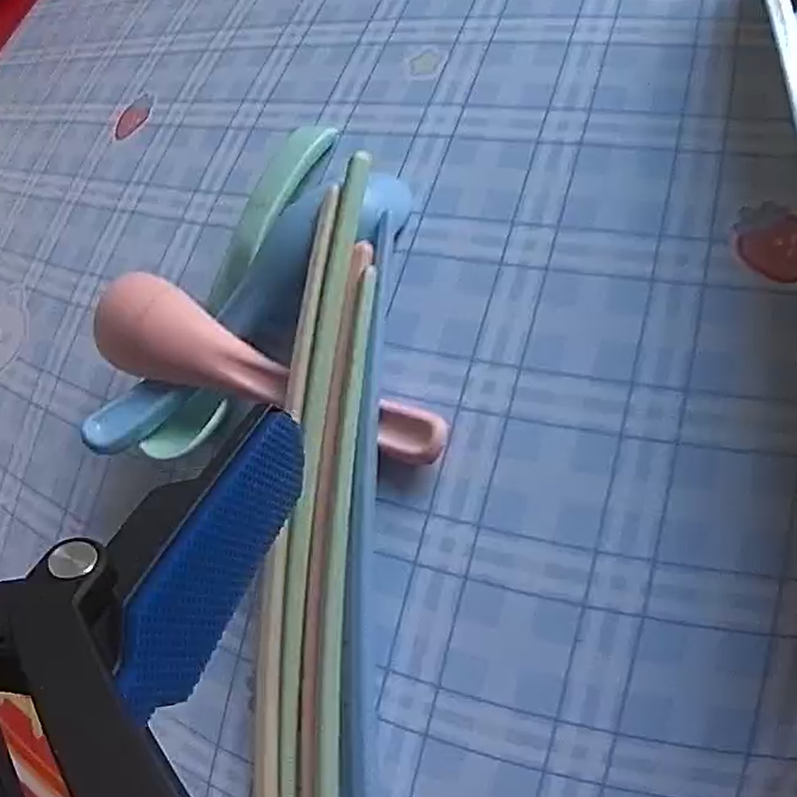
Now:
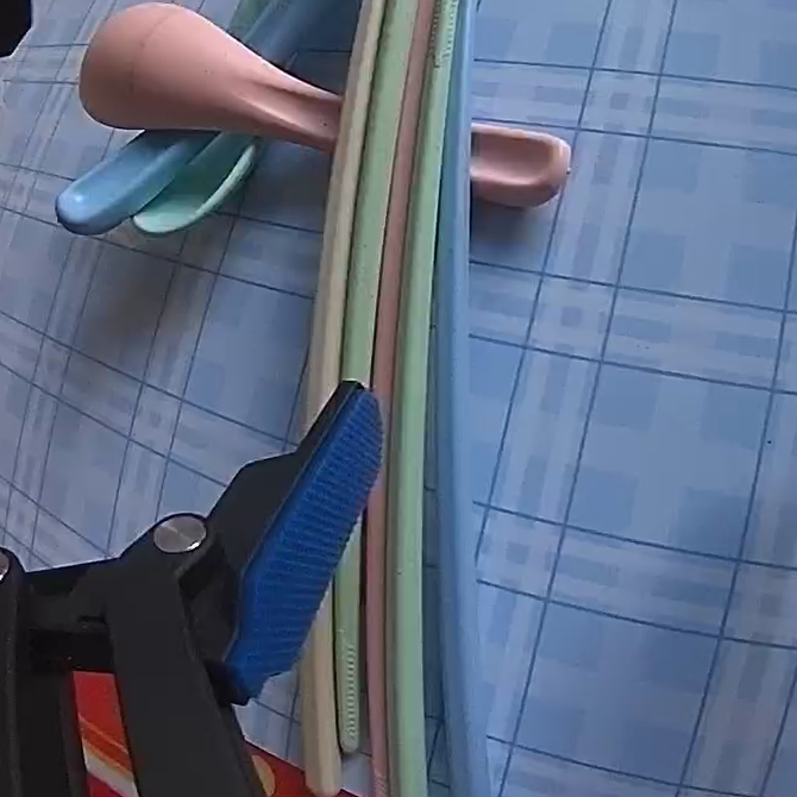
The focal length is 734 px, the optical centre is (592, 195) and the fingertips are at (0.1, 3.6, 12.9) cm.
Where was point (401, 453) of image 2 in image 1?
[325, 624]
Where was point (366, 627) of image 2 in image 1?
[301, 743]
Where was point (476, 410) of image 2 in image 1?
[378, 602]
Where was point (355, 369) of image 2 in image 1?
[296, 564]
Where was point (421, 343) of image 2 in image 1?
[341, 549]
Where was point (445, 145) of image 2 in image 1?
[359, 417]
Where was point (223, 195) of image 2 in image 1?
[204, 437]
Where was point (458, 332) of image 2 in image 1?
[366, 547]
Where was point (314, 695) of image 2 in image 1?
[263, 789]
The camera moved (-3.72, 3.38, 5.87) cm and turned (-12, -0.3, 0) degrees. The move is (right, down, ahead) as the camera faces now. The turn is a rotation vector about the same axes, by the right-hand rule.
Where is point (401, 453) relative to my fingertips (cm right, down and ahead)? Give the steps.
Match in image 1: (325, 624)
Lens distortion: too large to triangulate
Depth by eye ≈ 13.6 cm
Right of the camera ≈ -3.8 cm
Down from the camera ≈ 5.1 cm
Offset = (right, down, depth) - fingertips = (-3.8, 5.1, 13.6) - (0.1, 3.6, 12.9) = (-3.9, 1.5, 0.7) cm
Would closing now pinch that exact spot? maybe
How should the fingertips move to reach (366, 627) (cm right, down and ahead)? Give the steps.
Match in image 1: (301, 743)
Lens distortion: too large to triangulate
Depth by eye ≈ 12.7 cm
Right of the camera ≈ -4.6 cm
Down from the camera ≈ 8.9 cm
Offset = (right, down, depth) - fingertips = (-4.6, 8.9, 12.7) - (0.1, 3.6, 12.9) = (-4.7, 5.3, -0.2) cm
Would closing now pinch that exact spot? no
